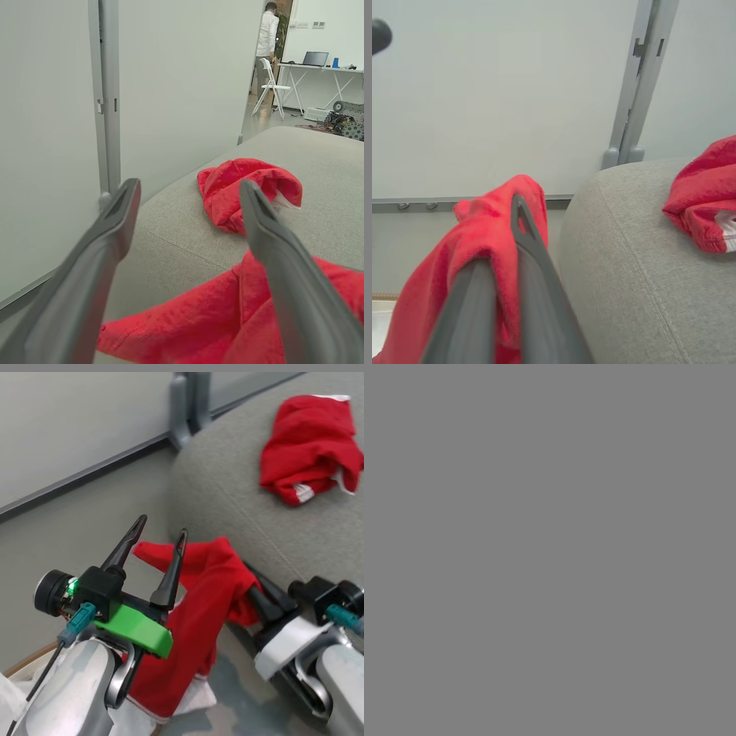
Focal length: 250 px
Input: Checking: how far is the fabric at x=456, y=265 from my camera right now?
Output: The camera sees the fabric at x=456, y=265 at a depth of 6.9 centimeters.
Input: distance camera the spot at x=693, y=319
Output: The estimated depth of the spot at x=693, y=319 from the camera is 24.1 centimeters.
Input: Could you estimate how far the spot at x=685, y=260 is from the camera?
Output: The range from the camera to the spot at x=685, y=260 is 28.3 centimeters.
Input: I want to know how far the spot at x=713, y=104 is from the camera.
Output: The estimated depth of the spot at x=713, y=104 from the camera is 69.7 centimeters.
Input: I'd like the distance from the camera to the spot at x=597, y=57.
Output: In this image, the depth of the spot at x=597, y=57 is roughly 58.6 centimeters.
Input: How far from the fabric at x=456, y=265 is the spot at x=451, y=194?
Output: The segment joining the spot at x=451, y=194 and the fabric at x=456, y=265 has a length of 72.1 centimeters.
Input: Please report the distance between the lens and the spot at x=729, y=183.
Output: Along the camera's viewing axis, the spot at x=729, y=183 is 26.3 centimeters out.
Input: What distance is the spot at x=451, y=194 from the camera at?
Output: The range from the camera to the spot at x=451, y=194 is 73.0 centimeters.
